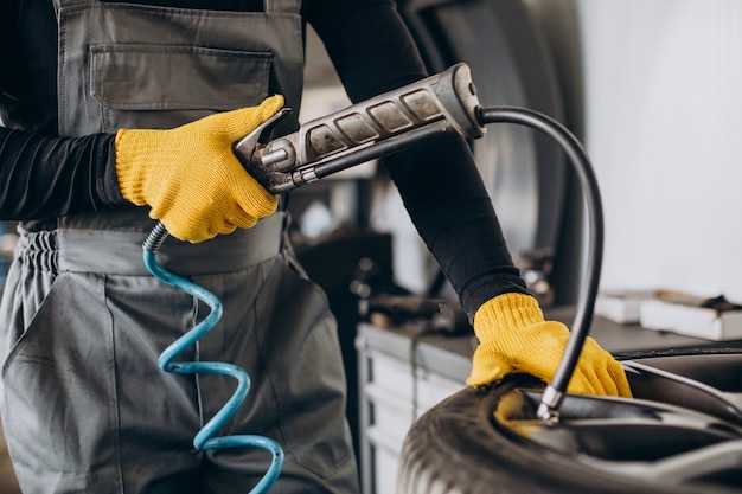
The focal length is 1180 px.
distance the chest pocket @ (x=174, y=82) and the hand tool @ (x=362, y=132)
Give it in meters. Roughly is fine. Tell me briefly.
Approximately 0.3 metres.
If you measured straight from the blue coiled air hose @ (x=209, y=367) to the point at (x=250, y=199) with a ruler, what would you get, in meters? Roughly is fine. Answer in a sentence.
I get 0.2 metres.
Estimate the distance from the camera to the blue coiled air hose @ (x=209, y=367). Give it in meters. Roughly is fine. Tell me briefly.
About 1.3 metres from the camera.
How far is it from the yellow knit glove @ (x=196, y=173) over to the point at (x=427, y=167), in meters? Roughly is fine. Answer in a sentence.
I get 0.3 metres.
